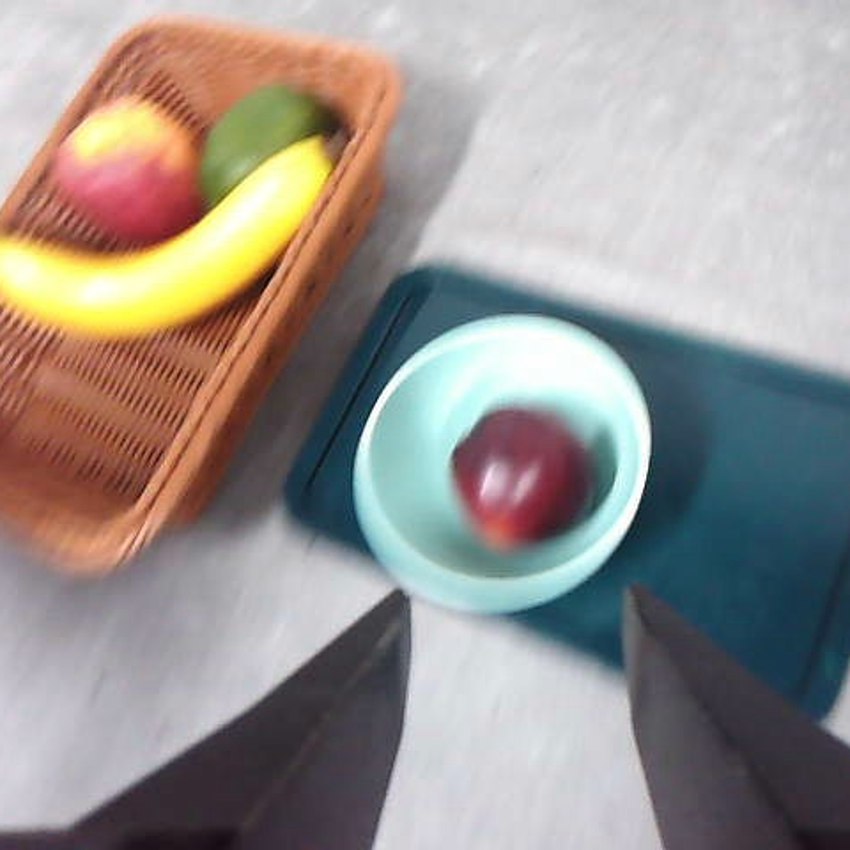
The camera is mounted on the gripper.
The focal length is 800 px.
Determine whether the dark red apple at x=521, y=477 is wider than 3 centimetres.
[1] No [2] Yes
[2]
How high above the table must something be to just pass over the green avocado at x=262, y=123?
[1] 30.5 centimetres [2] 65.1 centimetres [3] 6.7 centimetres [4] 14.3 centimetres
[3]
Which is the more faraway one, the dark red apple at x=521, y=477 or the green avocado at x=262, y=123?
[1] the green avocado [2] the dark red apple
[1]
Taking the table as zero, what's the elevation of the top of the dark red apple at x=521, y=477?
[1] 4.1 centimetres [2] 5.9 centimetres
[2]
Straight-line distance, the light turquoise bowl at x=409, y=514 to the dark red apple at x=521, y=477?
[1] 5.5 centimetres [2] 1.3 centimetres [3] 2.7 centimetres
[1]
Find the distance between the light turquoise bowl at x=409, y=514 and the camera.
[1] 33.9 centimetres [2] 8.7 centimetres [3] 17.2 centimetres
[1]
